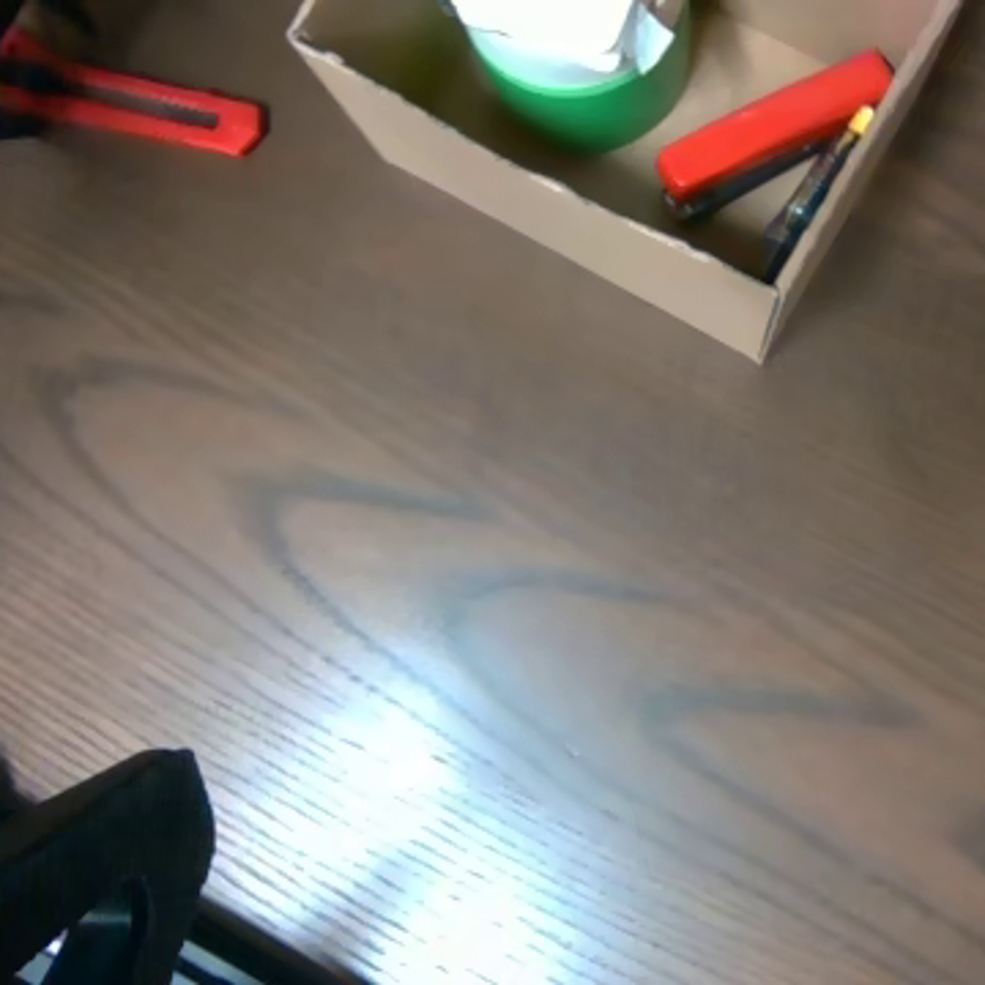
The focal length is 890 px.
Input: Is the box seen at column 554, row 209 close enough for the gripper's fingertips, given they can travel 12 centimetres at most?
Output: Nope
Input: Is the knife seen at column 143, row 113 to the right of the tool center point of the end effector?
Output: Nope
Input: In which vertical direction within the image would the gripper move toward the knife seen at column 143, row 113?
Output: Up
